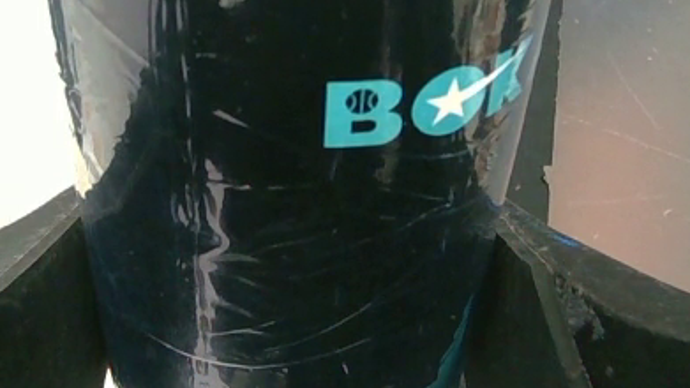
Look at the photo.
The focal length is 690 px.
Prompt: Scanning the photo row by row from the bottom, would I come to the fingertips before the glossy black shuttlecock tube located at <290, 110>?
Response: Yes.

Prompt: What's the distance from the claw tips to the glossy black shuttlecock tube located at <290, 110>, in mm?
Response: The fingertips are 83 mm from the glossy black shuttlecock tube located at <290, 110>.

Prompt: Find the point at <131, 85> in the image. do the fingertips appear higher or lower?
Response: The fingertips are lower in the image.

